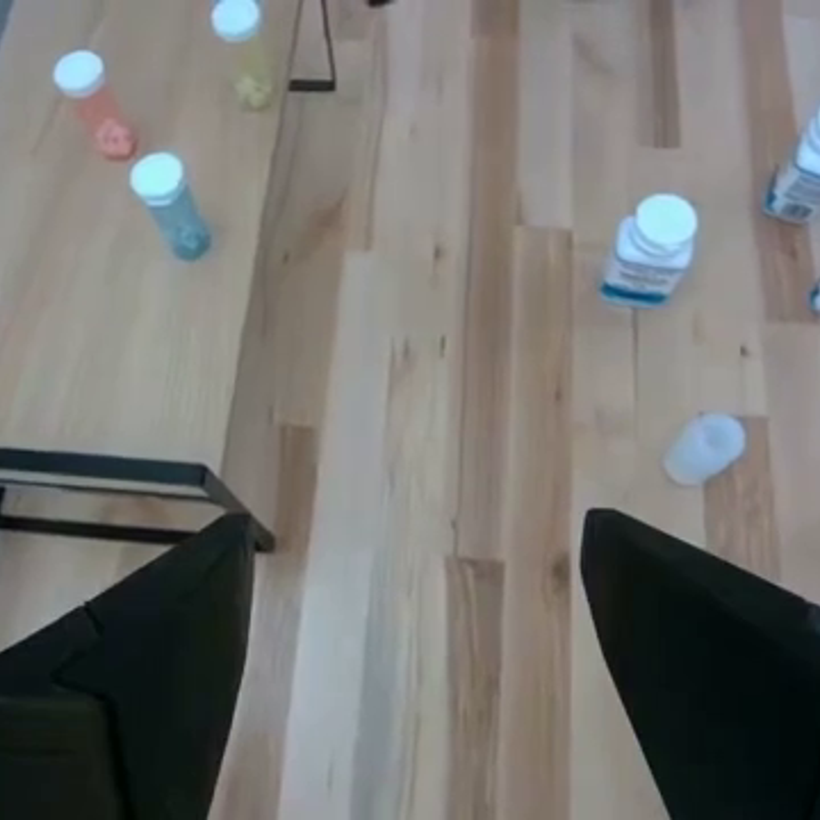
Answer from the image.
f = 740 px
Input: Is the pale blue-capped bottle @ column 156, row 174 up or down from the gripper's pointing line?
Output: Up
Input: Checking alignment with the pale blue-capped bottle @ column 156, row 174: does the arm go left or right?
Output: Left
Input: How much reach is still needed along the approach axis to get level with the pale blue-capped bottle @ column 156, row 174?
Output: About 285 mm
